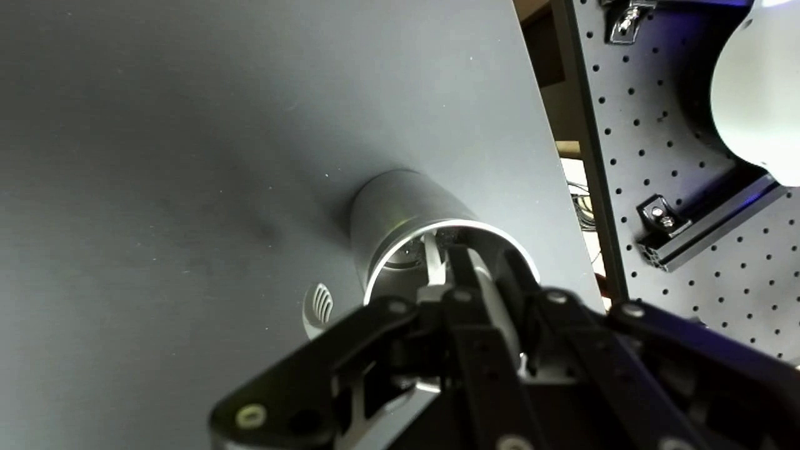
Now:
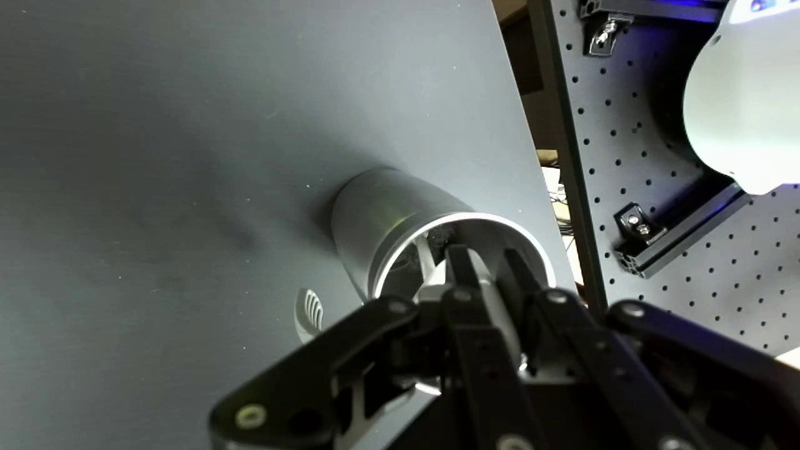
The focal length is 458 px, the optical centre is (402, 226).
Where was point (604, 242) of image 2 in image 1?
[626, 234]
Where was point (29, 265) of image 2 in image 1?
[75, 246]
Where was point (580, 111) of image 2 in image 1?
[601, 100]
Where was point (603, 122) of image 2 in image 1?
[626, 112]
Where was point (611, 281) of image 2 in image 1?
[633, 274]
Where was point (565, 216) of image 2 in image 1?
[589, 207]
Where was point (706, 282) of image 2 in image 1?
[737, 278]
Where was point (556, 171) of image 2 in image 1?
[578, 163]
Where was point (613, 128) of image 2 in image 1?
[636, 117]
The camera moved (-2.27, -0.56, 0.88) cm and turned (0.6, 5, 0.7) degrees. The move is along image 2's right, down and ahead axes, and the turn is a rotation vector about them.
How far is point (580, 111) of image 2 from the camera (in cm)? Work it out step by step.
In image 1: (601, 100)
Lens distortion: small
Without the rotation = (601, 100) rotated by (-0.6, -5, -0.7) degrees = (553, 107)
Parallax in x = 553 - 580 = -27 px
Pixels from centre = 553 - 402 = 151 px
Depth = (focal length × move right - pixels from centre × move ahead) / parallax = (458 × (-2.27) - 151 × 0.88) / (-27) = (-1039.66 - 132.88) / (-27) = -1172.54 / (-27) = 43.4 cm
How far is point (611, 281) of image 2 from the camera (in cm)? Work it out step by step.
In image 1: (633, 274)
Lens distortion: small
Without the rotation = (633, 274) rotated by (-0.6, -5, -0.7) degrees = (586, 274)
Parallax in x = 586 - 611 = -25 px
Pixels from centre = 586 - 402 = 184 px
Depth = (focal length × move right - pixels from centre × move ahead) / parallax = (458 × (-2.27) - 184 × 0.88) / (-25) = (-1039.66 - 161.92) / (-25) = -1201.58 / (-25) = 48.1 cm
